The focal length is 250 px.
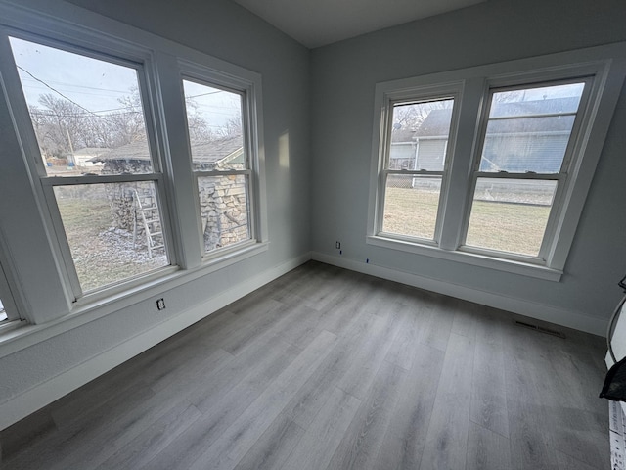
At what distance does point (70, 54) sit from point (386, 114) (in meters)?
2.64

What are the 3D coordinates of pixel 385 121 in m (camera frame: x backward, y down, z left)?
(-2.81, -1.28, -0.83)

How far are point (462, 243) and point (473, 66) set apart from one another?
5.49 feet

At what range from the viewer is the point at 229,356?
190 cm

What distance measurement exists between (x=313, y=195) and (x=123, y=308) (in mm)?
2483

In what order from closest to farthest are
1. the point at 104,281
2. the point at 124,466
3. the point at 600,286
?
the point at 124,466 < the point at 104,281 < the point at 600,286

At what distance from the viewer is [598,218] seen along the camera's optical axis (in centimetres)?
200

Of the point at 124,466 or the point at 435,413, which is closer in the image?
the point at 124,466

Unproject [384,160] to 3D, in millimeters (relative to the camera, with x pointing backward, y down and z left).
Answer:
(-2928, -885, -850)

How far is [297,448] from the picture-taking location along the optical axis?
128 cm

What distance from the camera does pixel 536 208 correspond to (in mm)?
2260

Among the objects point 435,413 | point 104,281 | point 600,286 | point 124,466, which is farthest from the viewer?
point 600,286

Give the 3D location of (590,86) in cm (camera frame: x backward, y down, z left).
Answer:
(-192, -115, -215)

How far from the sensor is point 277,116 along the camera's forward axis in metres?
2.79

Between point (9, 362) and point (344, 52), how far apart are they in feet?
12.3

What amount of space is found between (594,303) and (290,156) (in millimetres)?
3256

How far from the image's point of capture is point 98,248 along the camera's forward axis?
5.54 feet

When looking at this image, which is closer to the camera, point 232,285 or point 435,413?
point 435,413

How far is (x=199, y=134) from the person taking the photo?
2.14 metres

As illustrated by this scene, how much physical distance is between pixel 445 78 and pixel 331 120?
1.29 meters

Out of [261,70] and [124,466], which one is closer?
[124,466]

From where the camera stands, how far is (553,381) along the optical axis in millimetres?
1695

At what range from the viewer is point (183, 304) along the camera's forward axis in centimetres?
218
